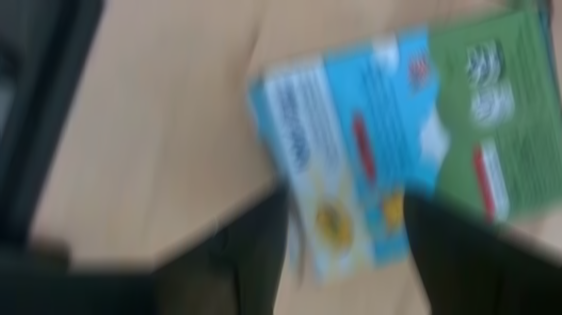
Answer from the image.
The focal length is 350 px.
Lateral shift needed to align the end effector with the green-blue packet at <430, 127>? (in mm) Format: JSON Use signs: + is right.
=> {"right_mm": 27}
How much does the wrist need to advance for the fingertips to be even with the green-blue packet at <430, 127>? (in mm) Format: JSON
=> {"estimate_mm": 14}
